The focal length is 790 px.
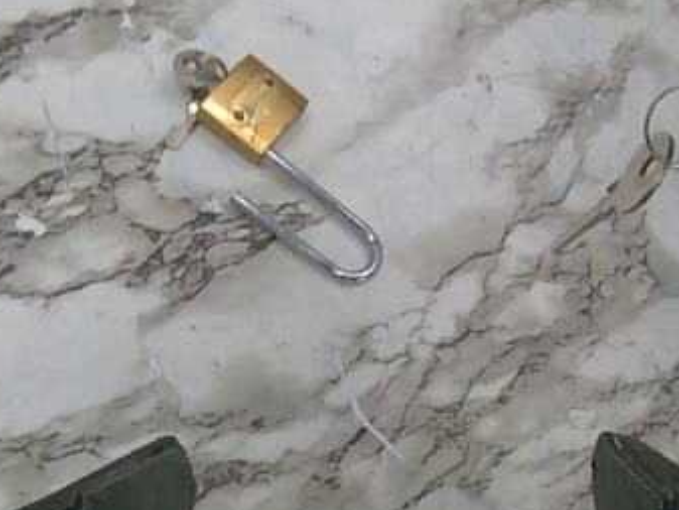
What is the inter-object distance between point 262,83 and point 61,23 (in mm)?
70

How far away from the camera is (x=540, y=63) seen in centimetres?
34.9

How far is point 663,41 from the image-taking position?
1.257ft

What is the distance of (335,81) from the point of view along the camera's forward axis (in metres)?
0.310

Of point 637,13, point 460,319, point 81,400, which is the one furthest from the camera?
point 637,13

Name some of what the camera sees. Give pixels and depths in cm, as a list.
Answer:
- brass padlock (256, 103): 27.9 cm
- small silver key (633, 186): 33.2 cm

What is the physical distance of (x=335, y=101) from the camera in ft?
1.002

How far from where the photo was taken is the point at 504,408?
26.6 centimetres

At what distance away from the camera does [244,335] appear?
25.3 centimetres

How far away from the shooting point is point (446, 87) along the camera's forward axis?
325 millimetres

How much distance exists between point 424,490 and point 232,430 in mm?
63

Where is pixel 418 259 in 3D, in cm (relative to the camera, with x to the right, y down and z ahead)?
(2.8, 0.2, 28.4)

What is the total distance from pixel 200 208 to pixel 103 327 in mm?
52

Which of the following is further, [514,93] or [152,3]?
[514,93]

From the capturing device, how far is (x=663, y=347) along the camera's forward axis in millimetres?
298

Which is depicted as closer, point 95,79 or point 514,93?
point 95,79

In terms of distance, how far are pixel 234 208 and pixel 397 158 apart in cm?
6.7

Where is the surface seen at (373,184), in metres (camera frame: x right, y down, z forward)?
(0.013, -0.025, 0.293)
